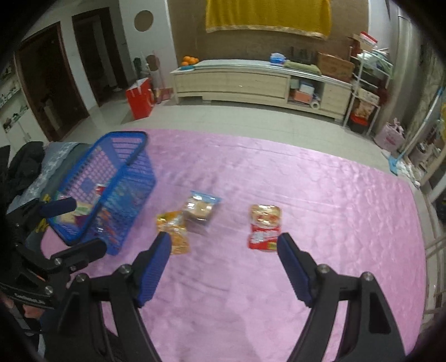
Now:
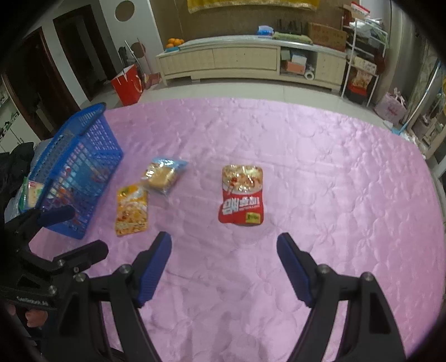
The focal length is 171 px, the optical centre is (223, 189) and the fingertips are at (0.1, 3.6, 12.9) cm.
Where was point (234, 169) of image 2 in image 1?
[260, 209]
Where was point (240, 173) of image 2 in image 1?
[265, 211]
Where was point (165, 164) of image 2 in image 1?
[204, 199]
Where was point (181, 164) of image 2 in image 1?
[217, 200]
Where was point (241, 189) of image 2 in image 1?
[266, 224]
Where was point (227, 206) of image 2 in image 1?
[255, 236]
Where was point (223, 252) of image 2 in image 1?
[251, 271]
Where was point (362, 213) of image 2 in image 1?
[352, 243]
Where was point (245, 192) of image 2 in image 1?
[268, 226]
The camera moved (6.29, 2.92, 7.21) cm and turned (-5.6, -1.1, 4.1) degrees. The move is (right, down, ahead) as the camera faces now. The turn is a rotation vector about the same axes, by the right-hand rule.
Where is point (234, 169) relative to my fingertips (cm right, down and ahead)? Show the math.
Same point in image 1: (260, 209)
Lens distortion: small
Without the rotation = (260, 209) rotated by (5.6, 1.1, -4.1) degrees = (264, 189)
Parallax in x = 264 - 234 = 30 px
Pixels from centre = 264 - 223 = 41 px
Depth = (focal length * move right - pixels from centre * move ahead) / parallax = (171 * 6.29 - 41 * 7.21) / 30 = (1075.59 - 295.61) / 30 = 779.98 / 30 = 26.0 cm
Right of the camera ~ 1.5 cm
Down from the camera ~ -3.0 cm
Offset = (right, down, depth) - fingertips = (1.5, -3.0, 26.0) - (0.1, 3.6, 12.9) = (1.4, -6.6, 13.1) cm
Between the fingers? no
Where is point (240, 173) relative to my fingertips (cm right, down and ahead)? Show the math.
Same point in image 1: (265, 211)
Lens distortion: small
Without the rotation = (265, 211) rotated by (5.6, 1.1, -4.1) degrees = (269, 191)
Parallax in x = 269 - 240 = 29 px
Pixels from centre = 269 - 223 = 46 px
Depth = (focal length * move right - pixels from centre * move ahead) / parallax = (171 * 6.29 - 46 * 7.21) / 29 = (1075.59 - 331.66) / 29 = 743.93 / 29 = 25.7 cm
Right of the camera = (x - centre x) * depth / focal length = (240 - 223) * 25.7 / 171 = 2.6 cm
Down from the camera = (y - centre y) * depth / focal length = (173 - 189) * 25.7 / 171 = -2.4 cm
Offset = (right, down, depth) - fingertips = (2.6, -2.4, 25.7) - (0.1, 3.6, 12.9) = (2.5, -6.0, 12.8) cm
Between the fingers? no
